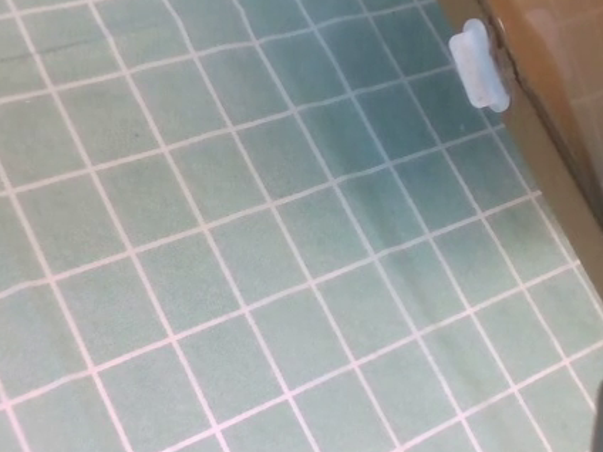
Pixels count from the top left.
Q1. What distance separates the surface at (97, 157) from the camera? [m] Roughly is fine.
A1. Roughly 0.44m.

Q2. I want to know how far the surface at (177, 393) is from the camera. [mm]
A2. About 399mm from the camera.

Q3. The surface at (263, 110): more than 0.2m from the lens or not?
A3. yes

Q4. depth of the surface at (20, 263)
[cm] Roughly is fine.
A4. 40cm from the camera.

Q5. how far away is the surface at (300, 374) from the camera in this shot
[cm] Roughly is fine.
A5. 42cm or so.

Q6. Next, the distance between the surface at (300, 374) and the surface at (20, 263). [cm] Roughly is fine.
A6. It comes to 14cm.

